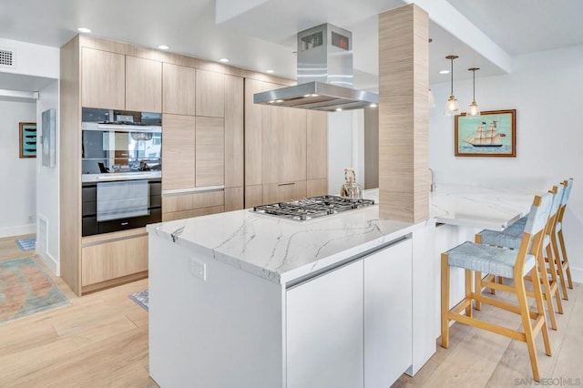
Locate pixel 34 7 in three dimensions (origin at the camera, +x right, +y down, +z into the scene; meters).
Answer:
(-1.91, -1.38, 2.71)

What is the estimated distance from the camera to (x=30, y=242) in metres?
5.27

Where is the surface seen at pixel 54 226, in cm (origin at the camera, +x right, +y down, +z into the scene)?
(-259, 35, 398)

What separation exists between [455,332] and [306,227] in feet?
4.99

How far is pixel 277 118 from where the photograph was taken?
488 centimetres

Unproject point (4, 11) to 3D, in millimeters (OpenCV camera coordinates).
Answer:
(-2193, -1393, 2783)

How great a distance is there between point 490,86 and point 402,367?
3684 millimetres

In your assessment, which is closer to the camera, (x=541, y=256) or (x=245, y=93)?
(x=541, y=256)

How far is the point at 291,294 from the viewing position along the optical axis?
1.33 metres

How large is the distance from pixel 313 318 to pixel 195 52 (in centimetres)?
323

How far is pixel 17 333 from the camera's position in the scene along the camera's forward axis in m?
2.71

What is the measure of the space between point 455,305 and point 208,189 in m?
2.76

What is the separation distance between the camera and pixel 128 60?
11.5ft

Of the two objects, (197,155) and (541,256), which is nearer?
(541,256)

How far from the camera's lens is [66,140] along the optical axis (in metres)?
3.57

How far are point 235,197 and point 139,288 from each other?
1484 millimetres

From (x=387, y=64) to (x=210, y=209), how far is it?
2.69 meters

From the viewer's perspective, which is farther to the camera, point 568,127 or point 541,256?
point 568,127

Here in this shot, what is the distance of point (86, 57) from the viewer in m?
3.27

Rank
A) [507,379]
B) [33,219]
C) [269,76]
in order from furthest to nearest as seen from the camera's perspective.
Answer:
[33,219] → [269,76] → [507,379]

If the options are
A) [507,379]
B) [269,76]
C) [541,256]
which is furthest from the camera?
[269,76]

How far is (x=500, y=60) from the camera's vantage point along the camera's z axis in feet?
12.5

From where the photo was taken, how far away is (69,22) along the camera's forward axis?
2969 mm
